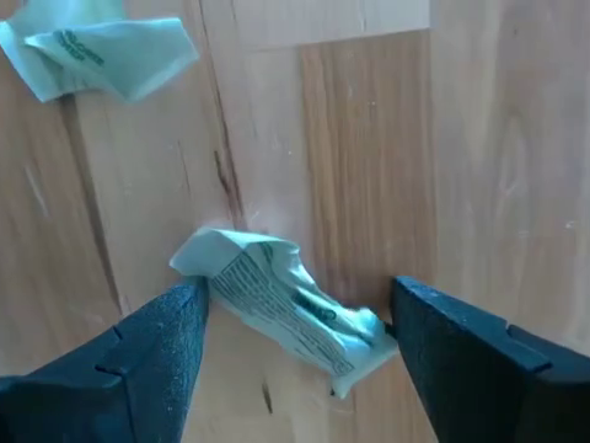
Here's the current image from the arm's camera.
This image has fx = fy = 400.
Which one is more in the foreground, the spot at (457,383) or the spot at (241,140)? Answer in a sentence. It looks like the spot at (457,383) is nearer.
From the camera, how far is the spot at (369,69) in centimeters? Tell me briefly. Close to 9.7 cm.
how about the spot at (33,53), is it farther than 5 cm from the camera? Yes
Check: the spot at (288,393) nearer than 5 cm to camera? No
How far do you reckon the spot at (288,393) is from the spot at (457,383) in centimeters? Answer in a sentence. It comes to 5.3 cm.
